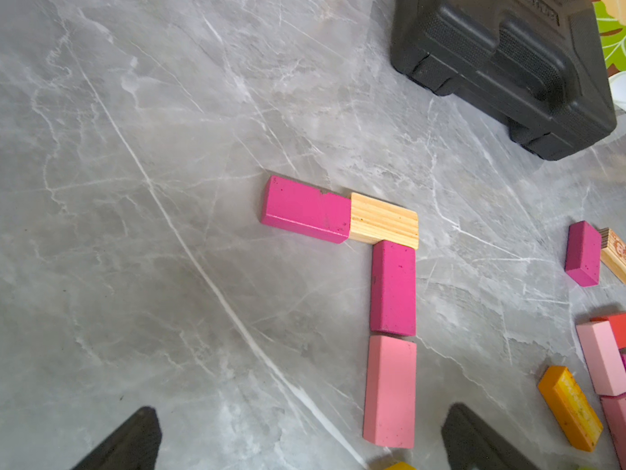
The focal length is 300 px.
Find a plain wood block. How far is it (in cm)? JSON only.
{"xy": [384, 221], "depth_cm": 22.5}
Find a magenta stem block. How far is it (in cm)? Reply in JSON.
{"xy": [393, 288], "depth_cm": 21.3}
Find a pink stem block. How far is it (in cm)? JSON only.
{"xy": [389, 390], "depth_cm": 19.2}
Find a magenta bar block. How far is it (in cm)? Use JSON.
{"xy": [306, 209], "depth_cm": 20.2}
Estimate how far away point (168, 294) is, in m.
0.172
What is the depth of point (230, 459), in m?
0.163
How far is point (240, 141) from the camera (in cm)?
21.2
